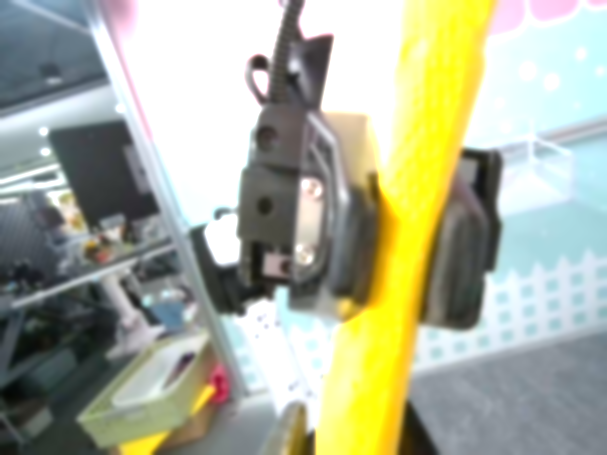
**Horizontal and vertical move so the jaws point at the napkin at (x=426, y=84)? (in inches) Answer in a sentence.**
To face the napkin at (x=426, y=84) head-on, the hand should translate 0.5 inches to the right and 3.3 inches up.

